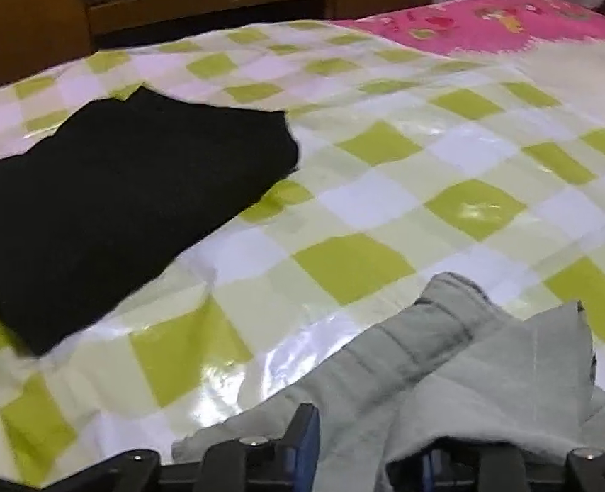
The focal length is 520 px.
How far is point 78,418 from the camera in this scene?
0.224 m

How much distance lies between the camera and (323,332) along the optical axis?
10.49 inches

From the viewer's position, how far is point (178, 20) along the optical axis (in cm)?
115.3

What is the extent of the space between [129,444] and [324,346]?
0.350 feet

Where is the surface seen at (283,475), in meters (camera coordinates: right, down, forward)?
(-0.004, 0.041, 0.088)

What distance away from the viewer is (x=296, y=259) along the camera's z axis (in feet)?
1.032

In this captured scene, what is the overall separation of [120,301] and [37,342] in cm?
5.5

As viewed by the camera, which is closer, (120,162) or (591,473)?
(591,473)

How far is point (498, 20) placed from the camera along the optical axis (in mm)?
892

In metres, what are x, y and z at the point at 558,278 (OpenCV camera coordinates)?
(0.154, 0.018, 0.292)

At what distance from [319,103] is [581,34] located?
683 millimetres

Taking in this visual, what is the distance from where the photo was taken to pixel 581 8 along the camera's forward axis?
1.087 metres

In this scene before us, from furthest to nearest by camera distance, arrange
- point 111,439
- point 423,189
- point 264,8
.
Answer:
point 264,8 > point 423,189 > point 111,439

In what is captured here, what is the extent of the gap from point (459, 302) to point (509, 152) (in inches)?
8.10

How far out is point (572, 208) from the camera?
1.138 feet

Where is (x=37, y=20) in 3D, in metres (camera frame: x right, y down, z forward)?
(-0.594, -0.506, 0.993)

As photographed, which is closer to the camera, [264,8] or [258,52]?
[258,52]

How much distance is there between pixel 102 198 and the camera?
343 mm

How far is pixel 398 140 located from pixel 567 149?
15.3cm

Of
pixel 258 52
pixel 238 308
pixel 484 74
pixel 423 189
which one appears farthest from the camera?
pixel 258 52

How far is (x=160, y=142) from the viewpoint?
0.401m

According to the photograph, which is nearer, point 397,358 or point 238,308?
point 397,358

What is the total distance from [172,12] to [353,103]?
840 mm
